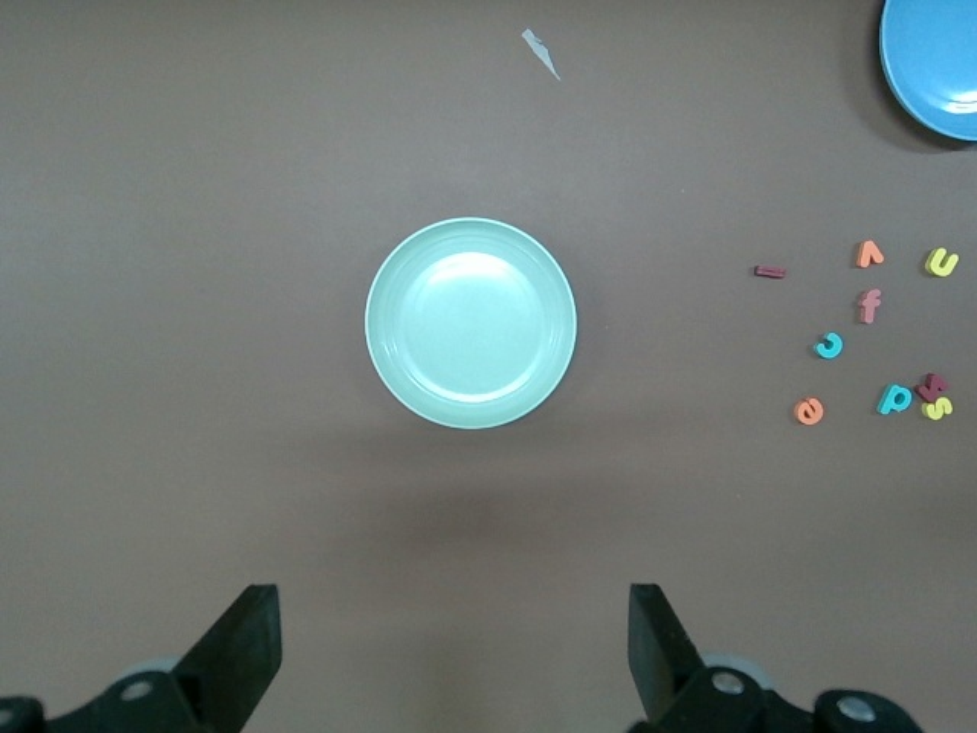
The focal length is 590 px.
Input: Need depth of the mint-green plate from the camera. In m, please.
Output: 0.570
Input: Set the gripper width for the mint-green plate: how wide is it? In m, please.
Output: 0.197
